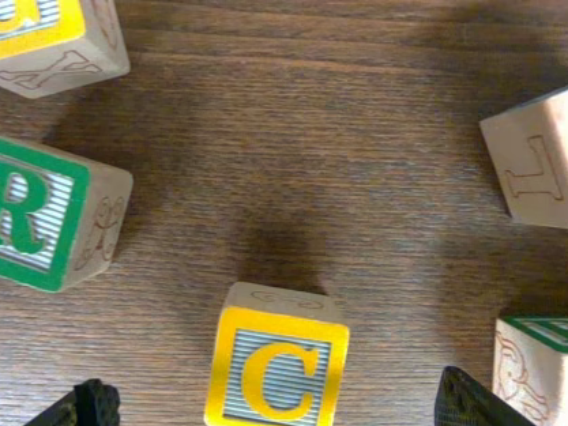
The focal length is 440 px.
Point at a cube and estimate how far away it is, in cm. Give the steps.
Position in the image: (37, 198)
Edge pixels: (15, 281), (52, 148)
Size in pixels = √((52 − 15)² + (281 − 148)²) = 138 px
Physical size ≈ 3.1 cm
Depth = focal length × physical size / size in pixels = 440 × 3.1 / 138 = 9.9 cm
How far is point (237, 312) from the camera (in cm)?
10.0
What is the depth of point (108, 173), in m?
0.108
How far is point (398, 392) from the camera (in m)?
0.132
